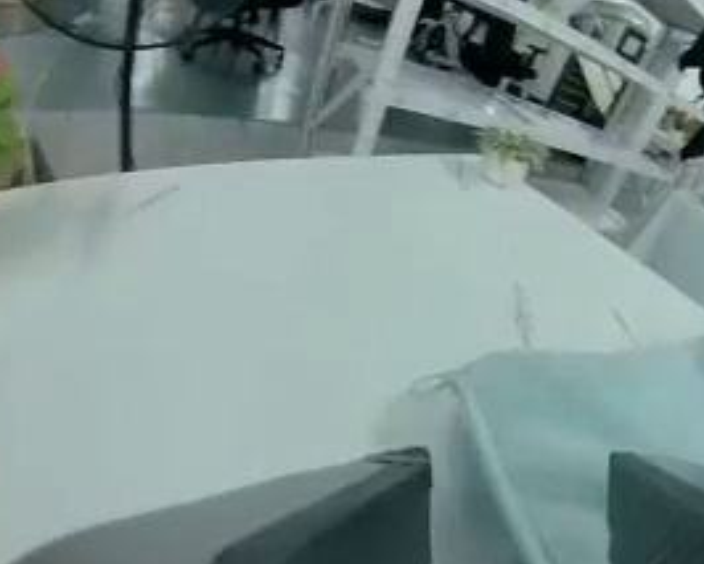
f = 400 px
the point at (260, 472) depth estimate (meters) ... 0.178
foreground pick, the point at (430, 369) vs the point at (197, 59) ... point at (430, 369)
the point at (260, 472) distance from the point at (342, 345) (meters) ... 0.089
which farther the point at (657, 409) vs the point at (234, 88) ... point at (234, 88)
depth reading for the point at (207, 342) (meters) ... 0.229
